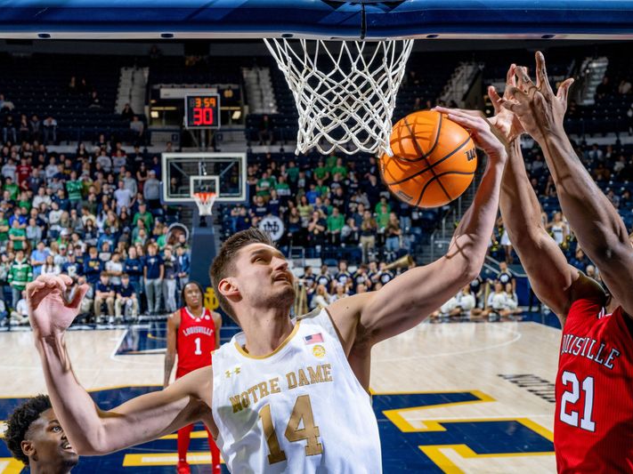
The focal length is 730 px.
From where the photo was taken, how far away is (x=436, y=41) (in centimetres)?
2536

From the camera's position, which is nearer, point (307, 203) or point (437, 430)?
point (437, 430)

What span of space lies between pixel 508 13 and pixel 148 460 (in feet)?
15.5

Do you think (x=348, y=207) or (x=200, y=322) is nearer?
(x=200, y=322)

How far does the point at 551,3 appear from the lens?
3.03 meters

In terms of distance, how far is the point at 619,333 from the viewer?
2.57m

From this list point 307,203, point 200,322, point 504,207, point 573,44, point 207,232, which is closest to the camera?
point 504,207

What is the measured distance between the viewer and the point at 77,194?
18.2 m

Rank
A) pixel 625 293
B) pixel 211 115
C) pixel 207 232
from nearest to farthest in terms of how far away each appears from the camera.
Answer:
pixel 625 293 → pixel 207 232 → pixel 211 115

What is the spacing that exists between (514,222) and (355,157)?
1942cm

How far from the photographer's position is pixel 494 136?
2390 mm

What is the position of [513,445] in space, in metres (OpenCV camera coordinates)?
(1.73, 1.83, 6.36)

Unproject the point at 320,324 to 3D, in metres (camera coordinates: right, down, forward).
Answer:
(0.02, 0.29, 2.43)

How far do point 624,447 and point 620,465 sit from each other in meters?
0.06

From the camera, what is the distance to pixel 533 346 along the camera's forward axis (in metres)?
11.9

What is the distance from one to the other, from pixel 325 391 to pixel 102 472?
13.7ft

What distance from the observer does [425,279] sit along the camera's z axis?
2.30 metres

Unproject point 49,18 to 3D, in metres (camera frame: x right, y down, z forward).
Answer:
(-1.06, -0.87, 2.91)

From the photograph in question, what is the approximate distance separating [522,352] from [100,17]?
382 inches

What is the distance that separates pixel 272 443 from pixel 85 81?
25.0 meters

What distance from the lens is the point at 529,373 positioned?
9.64 m

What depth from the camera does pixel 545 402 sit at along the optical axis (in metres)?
7.96

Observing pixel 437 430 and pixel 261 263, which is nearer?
pixel 261 263
